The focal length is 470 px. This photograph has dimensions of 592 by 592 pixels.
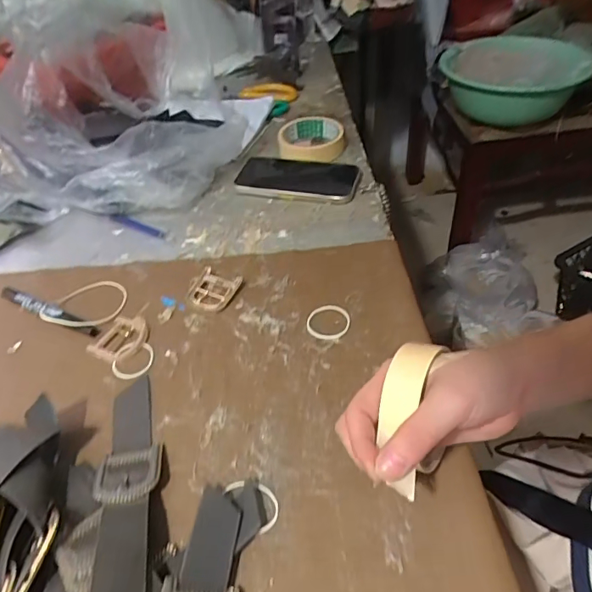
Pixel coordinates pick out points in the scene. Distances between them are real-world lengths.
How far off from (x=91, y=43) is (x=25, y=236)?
291 millimetres

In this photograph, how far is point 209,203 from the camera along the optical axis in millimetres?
608

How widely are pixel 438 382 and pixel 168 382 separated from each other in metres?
0.242

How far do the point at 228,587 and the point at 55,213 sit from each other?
1.690 feet

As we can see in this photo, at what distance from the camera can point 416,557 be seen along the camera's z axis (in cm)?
30.6

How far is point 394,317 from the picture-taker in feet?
1.450

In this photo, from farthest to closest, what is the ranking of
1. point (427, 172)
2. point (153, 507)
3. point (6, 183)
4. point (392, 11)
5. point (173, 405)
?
point (427, 172) > point (392, 11) > point (6, 183) > point (173, 405) > point (153, 507)

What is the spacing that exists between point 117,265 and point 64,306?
7.5 cm

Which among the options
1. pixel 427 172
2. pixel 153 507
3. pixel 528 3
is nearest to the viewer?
pixel 153 507

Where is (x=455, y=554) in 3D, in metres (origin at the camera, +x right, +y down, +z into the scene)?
(0.103, 0.167, 0.306)

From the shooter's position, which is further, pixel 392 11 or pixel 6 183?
pixel 392 11

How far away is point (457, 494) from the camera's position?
327mm

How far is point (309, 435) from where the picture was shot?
0.371 metres

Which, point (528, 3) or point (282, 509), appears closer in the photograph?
point (282, 509)

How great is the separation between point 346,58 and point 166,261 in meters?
0.824

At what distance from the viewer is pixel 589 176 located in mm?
1232

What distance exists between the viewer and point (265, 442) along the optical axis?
371 millimetres

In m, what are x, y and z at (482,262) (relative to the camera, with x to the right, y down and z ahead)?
(0.481, -0.087, 1.221)

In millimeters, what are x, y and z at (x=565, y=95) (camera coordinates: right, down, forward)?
(568, -423, 998)

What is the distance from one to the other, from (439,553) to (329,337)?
19.3 cm

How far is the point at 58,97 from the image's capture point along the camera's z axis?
532mm

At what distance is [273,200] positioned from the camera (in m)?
0.602

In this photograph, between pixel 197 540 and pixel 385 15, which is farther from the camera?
pixel 385 15
